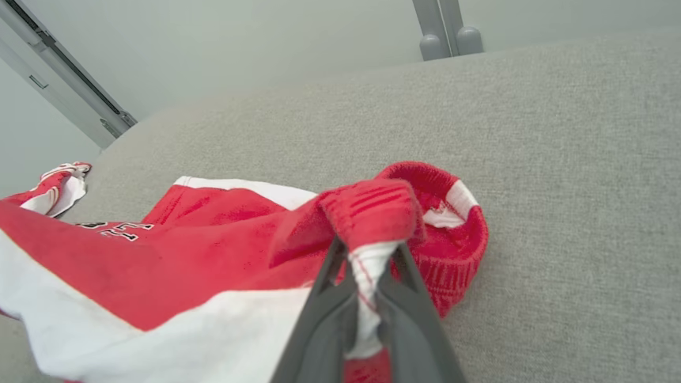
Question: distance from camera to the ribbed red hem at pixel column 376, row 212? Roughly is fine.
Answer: That's 10 centimetres.

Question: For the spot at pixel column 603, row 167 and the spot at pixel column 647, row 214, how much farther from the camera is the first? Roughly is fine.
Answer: Roughly 3 centimetres.

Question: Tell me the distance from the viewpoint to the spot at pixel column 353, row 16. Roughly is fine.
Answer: Somewhere near 72 centimetres.

